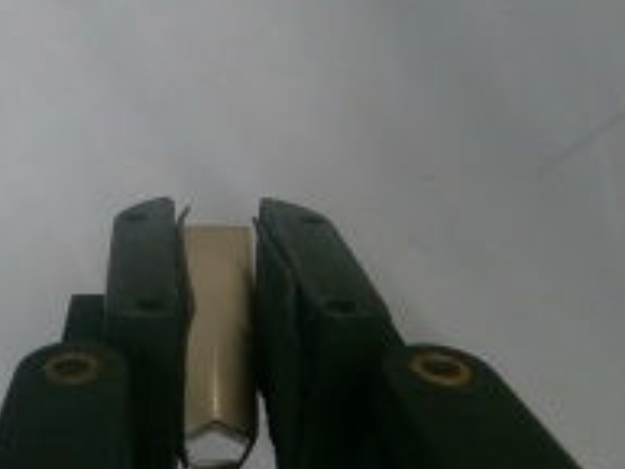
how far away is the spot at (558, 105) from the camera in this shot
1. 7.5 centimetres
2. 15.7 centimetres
2. 15.7 centimetres

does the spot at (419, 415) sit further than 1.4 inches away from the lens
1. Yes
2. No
1. Yes

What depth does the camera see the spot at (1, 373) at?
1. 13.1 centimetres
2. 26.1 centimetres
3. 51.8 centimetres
1. 13.1 centimetres

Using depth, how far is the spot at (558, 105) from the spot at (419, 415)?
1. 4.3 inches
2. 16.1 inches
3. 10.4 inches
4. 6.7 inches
1. 4.3 inches

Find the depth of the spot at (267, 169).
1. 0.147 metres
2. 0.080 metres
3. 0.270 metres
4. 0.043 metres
1. 0.147 metres

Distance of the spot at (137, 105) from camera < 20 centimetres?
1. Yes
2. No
1. Yes

